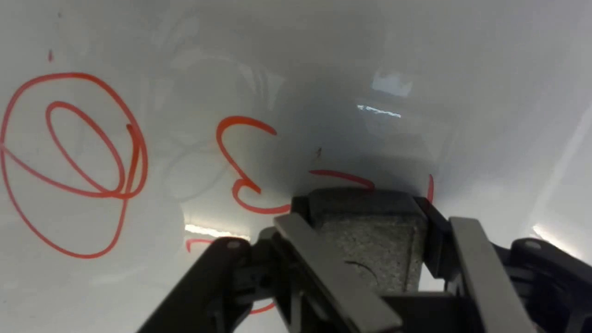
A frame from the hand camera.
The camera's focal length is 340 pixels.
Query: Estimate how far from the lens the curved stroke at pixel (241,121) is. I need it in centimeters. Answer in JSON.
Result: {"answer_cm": 14.8}
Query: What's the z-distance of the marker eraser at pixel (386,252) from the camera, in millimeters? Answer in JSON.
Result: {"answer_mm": 137}
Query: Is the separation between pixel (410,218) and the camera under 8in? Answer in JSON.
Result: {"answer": true}
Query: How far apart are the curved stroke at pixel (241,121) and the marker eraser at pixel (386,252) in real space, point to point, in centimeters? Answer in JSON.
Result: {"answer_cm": 8.2}
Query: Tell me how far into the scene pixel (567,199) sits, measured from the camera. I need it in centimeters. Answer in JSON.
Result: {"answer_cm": 15.6}
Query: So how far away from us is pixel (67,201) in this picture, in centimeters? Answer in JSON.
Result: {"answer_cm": 16.3}
